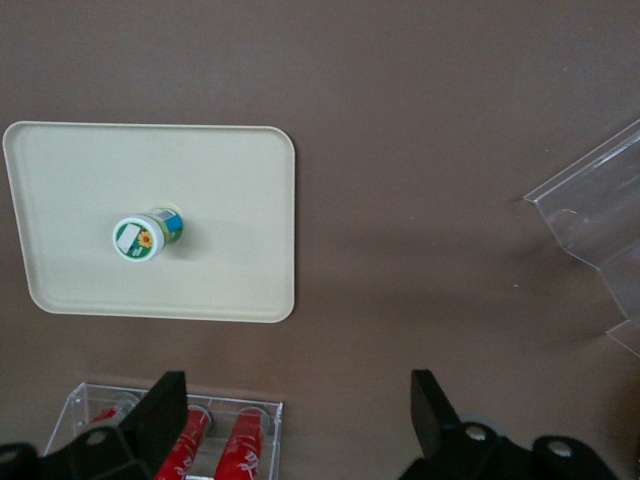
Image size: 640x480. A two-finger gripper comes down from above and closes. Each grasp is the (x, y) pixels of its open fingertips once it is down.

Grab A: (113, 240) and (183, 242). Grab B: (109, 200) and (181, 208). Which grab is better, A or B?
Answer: A

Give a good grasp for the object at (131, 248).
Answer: [[132, 206], [163, 261]]

